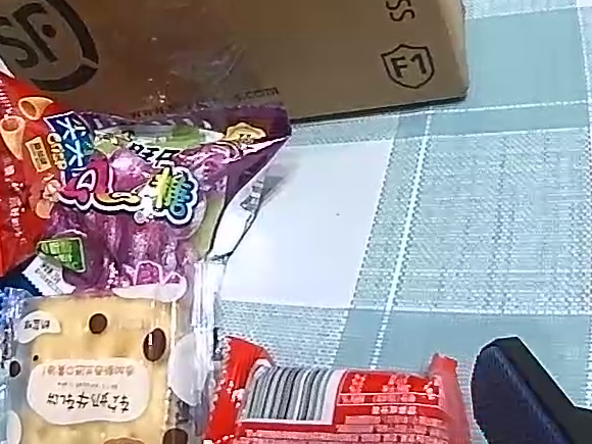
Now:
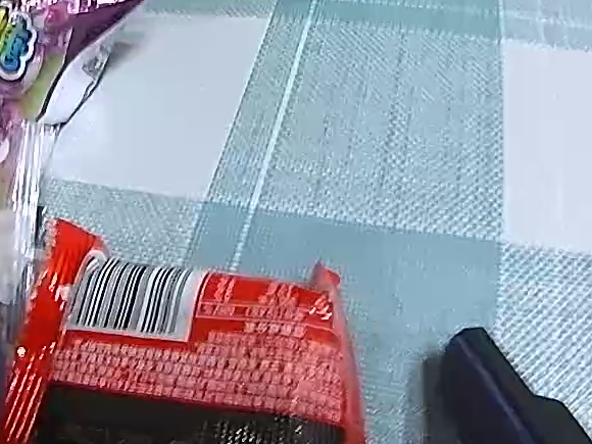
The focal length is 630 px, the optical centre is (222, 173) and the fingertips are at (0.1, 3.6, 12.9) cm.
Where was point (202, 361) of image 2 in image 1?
[342, 438]
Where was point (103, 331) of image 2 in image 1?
[268, 421]
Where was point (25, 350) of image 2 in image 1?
[209, 441]
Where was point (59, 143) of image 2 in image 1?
[227, 272]
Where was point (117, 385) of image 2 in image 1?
out of view
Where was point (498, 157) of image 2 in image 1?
[590, 239]
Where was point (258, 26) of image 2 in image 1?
[384, 148]
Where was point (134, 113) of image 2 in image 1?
[287, 240]
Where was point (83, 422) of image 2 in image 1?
out of view
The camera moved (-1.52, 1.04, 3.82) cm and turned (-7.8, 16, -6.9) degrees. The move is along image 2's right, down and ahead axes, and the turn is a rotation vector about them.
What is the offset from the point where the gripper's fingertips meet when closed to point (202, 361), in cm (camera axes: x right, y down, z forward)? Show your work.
Same point in image 1: (342, 438)
Lens distortion: too large to triangulate
Depth ≈ 11.3 cm
Right of the camera = (x - centre x) × depth / focal length = (202 - 222) × 11.3 / 630 = -0.4 cm
Down from the camera = (y - centre y) × depth / focal length = (361 - 173) × 11.3 / 630 = 3.4 cm
Offset = (right, down, depth) - fingertips = (-0.4, 3.4, 11.3) - (0.1, 3.6, 12.9) = (-0.5, -0.2, -1.6) cm
Between the fingers? yes
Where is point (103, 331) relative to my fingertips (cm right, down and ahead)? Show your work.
Same point in image 1: (268, 421)
Lens distortion: too large to triangulate
Depth ≈ 12.2 cm
Right of the camera ≈ -2.4 cm
Down from the camera ≈ 3.2 cm
Offset = (right, down, depth) - fingertips = (-2.4, 3.2, 12.2) - (0.1, 3.6, 12.9) = (-2.5, -0.4, -0.7) cm
Between the fingers? maybe
